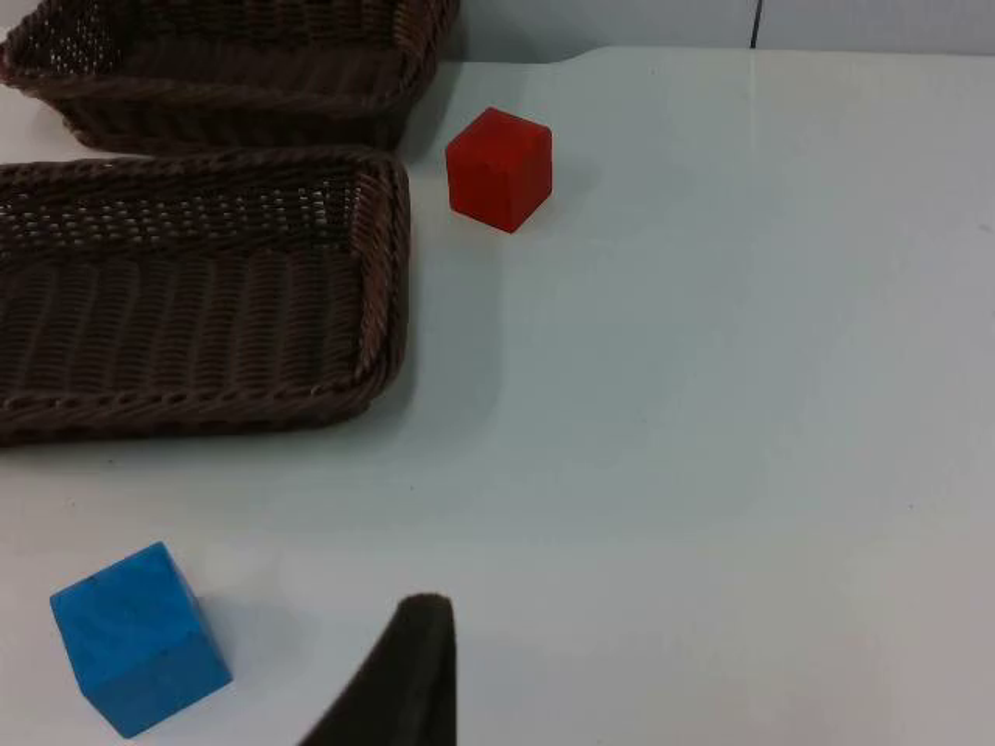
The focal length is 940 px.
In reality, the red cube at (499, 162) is 7.2 centimeters wide.
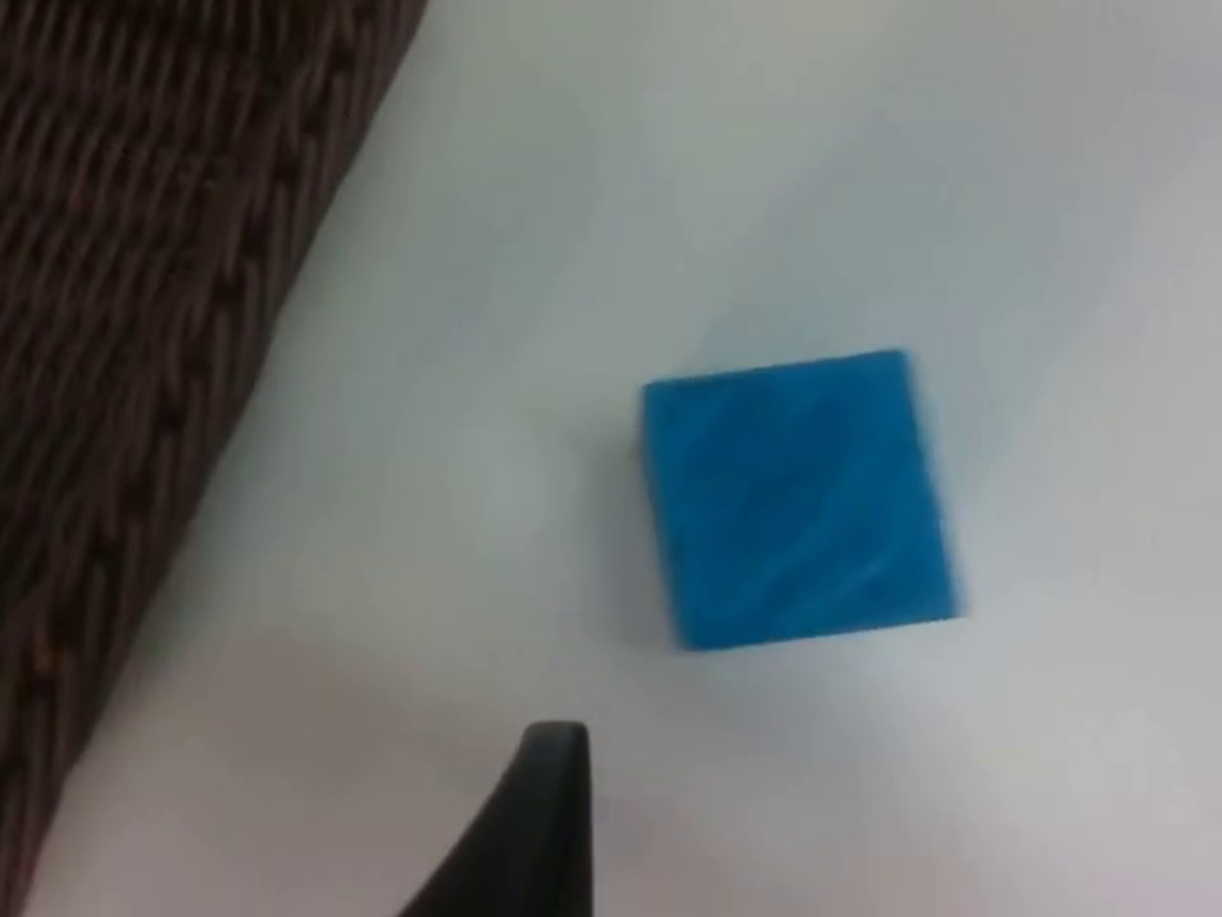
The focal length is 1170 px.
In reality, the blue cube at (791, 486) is 4.8 centimeters wide.
